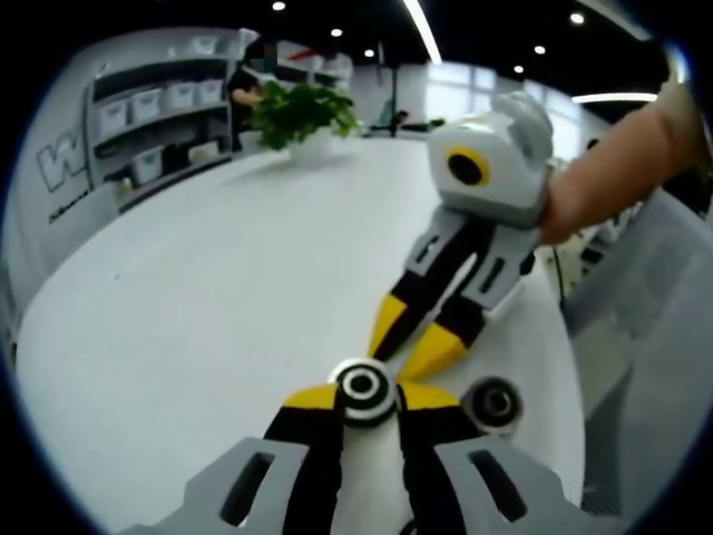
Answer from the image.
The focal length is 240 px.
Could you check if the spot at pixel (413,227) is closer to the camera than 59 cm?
Yes.
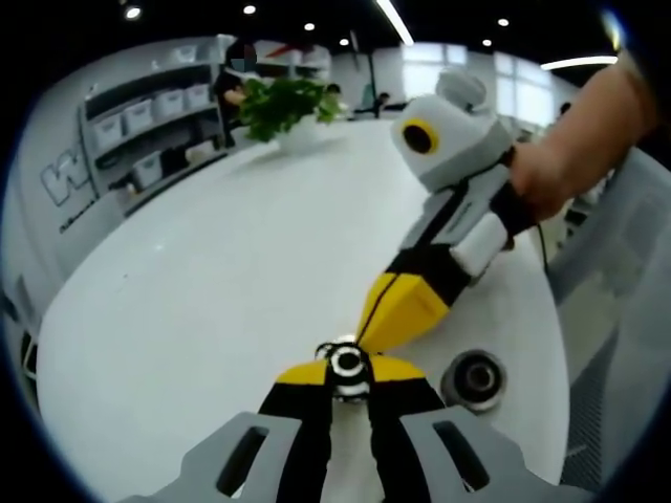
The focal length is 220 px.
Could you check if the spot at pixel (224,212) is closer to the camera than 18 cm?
No.
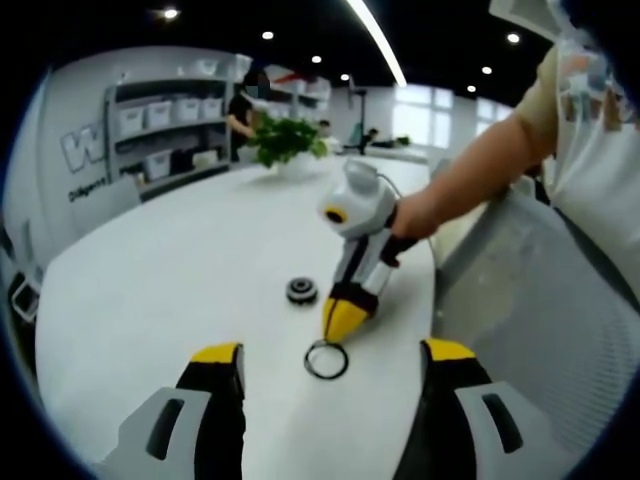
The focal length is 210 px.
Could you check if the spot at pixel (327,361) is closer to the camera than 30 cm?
Yes.
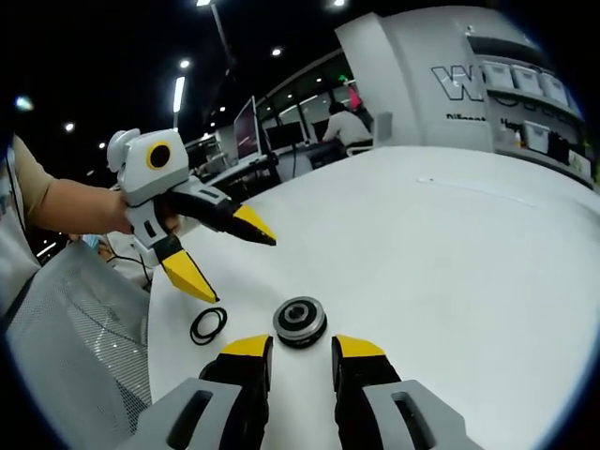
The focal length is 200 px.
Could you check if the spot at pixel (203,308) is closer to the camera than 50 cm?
Yes.
